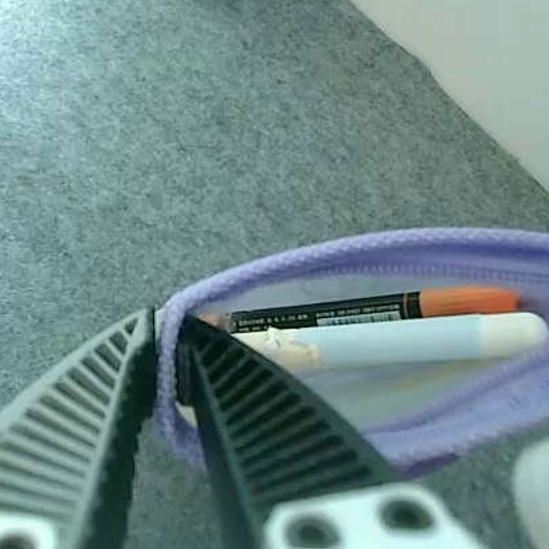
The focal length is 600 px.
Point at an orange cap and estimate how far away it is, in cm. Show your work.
Pixel: (451, 301)
Edge pixels: (420, 302), (518, 298)
Apparent size = sqrt((518 - 420)^2 + (302 - 298)^2) = 98 px
Actual size: about 2.5 cm
Distance from the camera = focal length * actual size / apparent size = 600 * 2.5 / 98 = 15.3 cm
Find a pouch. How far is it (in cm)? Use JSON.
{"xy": [486, 397], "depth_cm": 15.0}
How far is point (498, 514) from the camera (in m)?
0.34
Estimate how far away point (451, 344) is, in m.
0.15
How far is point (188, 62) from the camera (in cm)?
40.4
